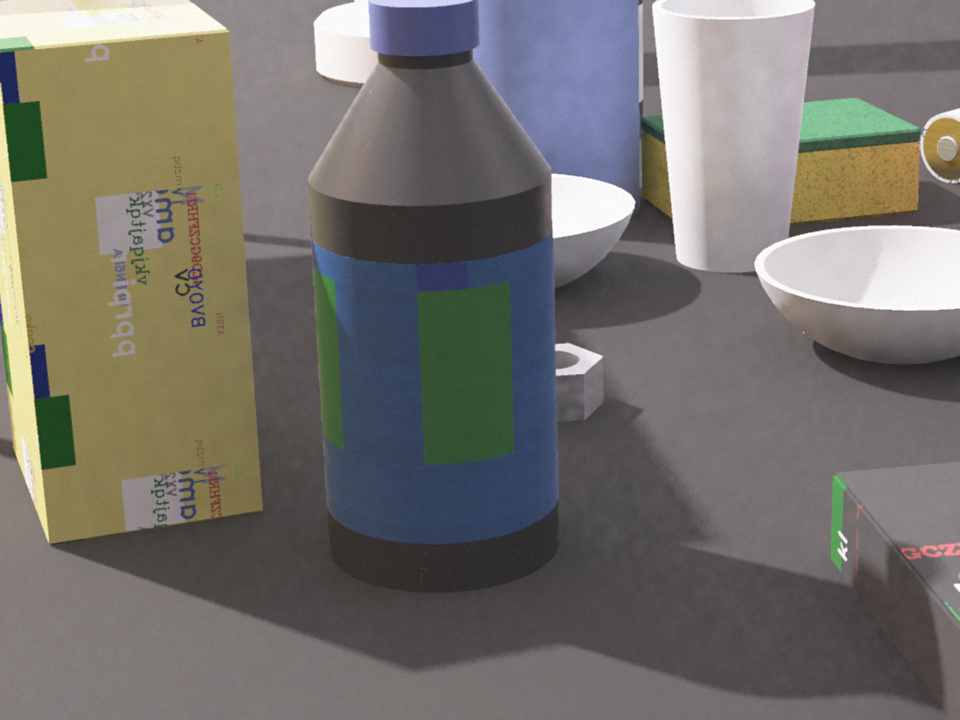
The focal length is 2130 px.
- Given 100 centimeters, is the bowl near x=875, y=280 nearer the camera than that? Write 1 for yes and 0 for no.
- 1
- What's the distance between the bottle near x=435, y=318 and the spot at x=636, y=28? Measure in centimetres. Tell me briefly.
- About 40.7 centimeters.
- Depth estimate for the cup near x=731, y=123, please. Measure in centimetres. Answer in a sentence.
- It's roughly 84.9 centimeters from the lens.
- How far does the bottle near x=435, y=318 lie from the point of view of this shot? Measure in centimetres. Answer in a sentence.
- The bottle near x=435, y=318 sits about 56.9 centimeters away.
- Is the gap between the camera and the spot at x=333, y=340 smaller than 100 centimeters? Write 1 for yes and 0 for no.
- 1
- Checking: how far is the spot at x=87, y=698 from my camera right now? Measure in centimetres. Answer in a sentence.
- It's roughly 54.3 centimeters from the lens.
